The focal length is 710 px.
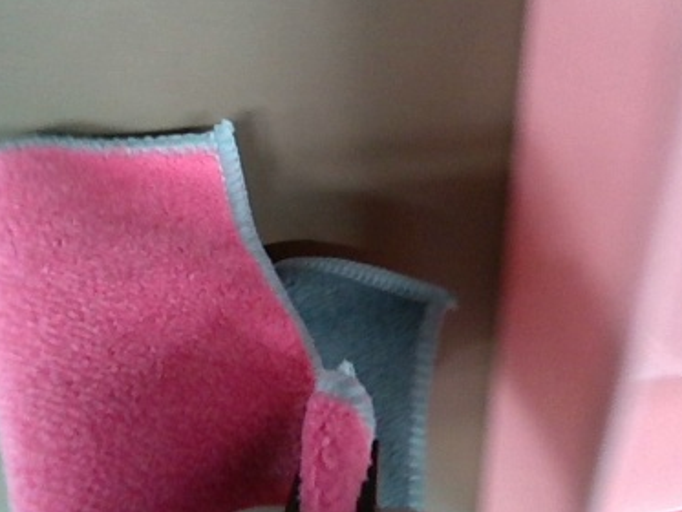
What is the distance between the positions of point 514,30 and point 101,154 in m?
0.124

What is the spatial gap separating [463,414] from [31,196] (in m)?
0.188

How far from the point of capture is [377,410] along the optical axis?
0.686 feet

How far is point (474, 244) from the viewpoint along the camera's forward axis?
0.248 meters

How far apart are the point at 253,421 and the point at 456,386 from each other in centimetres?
14.4

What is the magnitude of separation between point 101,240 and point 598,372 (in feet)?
0.426

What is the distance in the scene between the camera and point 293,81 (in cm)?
20.7

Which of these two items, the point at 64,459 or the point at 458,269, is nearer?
the point at 64,459

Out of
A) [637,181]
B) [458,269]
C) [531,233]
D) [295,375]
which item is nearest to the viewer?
[637,181]

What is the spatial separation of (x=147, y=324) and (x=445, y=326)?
0.420 feet

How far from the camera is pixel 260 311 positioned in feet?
0.582

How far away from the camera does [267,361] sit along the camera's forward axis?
0.168 metres

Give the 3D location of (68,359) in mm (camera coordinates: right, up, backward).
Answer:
(-62, -24, -168)

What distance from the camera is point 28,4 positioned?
186 millimetres

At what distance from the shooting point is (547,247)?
0.675ft

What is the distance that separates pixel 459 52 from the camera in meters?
0.207

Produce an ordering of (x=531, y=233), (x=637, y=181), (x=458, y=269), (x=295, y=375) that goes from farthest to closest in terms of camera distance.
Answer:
(x=458, y=269) → (x=531, y=233) → (x=295, y=375) → (x=637, y=181)

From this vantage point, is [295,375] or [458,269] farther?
[458,269]

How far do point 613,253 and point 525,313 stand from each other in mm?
80

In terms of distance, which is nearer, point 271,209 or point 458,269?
point 271,209

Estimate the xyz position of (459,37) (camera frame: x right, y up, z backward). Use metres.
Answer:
(0.035, 0.065, -0.205)

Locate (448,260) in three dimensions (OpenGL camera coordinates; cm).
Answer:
(3.9, -0.2, -25.1)

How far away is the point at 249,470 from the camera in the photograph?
156mm
